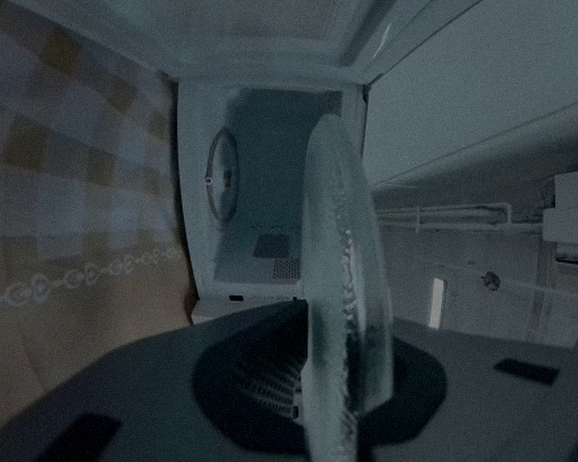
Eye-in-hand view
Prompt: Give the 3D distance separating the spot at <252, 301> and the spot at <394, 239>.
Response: 197.7 inches

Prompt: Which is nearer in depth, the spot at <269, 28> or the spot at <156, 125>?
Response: the spot at <269, 28>

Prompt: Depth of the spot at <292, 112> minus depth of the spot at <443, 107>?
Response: -8.8 inches

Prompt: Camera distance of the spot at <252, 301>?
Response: 12.9 inches

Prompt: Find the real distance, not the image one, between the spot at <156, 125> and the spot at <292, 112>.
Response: 12.4 inches

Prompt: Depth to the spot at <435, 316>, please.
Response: 84.6 inches

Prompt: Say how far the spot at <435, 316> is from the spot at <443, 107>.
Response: 101.6 inches

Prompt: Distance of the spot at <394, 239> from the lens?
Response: 180.2 inches

